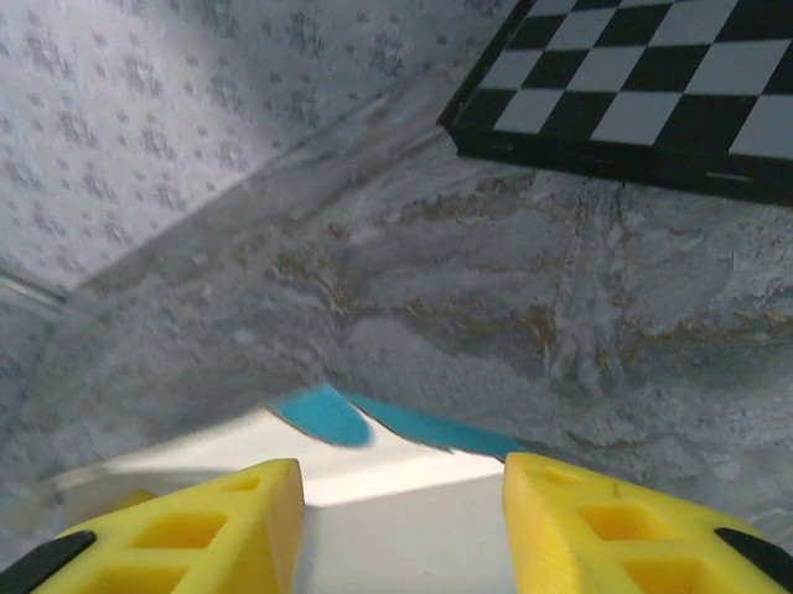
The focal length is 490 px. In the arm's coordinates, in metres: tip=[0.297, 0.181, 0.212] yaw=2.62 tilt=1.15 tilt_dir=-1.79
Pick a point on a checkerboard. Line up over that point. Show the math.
Checkerboard: at (653, 92)
Going straight down, the gripper lands at: (632, 569)
Offset right in the picture ≈ 0.094 m
Offset up in the picture ≈ 0.252 m
Picture right, in the arm's axes = (cos(yaw), sin(yaw)) = (cos(2.62), sin(2.62)) = (-0.867, 0.498)
Picture up, in the arm's axes = (-sin(yaw), cos(yaw)) = (-0.498, -0.867)
Move = offset right · picture right + offset up · picture up = 0.094 · (-0.867, 0.498) + 0.252 · (-0.498, -0.867) = (-0.207, -0.172) m
Goal = tip + move = (0.297, 0.181) + (-0.207, -0.172) = (0.090, 0.009) m
Length of the move = √((-0.207)² + (-0.172)²) = 0.269 m
Lined up to begin with (within 0.02 m)? 0.269 ≥ 0.02, so no
